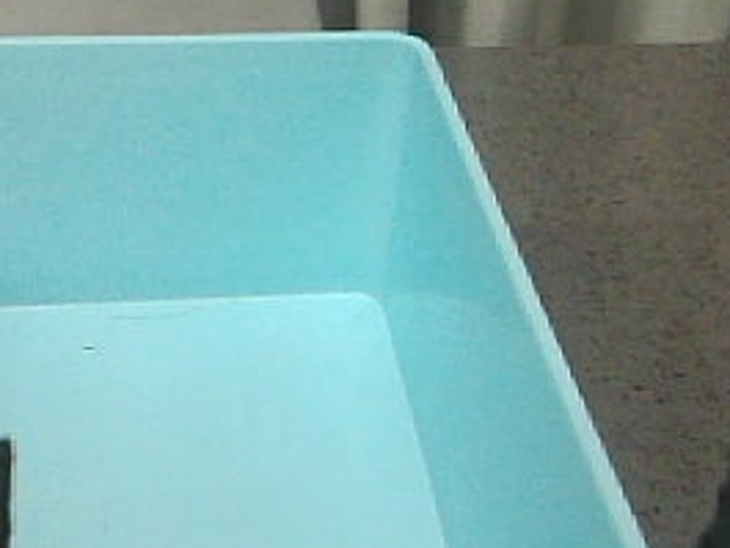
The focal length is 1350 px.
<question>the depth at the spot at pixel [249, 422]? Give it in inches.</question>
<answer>17.0 in</answer>
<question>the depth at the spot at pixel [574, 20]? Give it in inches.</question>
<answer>28.6 in</answer>
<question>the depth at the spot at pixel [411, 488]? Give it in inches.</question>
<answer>16.2 in</answer>
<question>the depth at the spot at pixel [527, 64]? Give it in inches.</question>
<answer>26.2 in</answer>
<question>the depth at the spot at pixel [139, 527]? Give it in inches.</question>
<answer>15.4 in</answer>
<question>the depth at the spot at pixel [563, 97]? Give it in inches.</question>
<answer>25.1 in</answer>
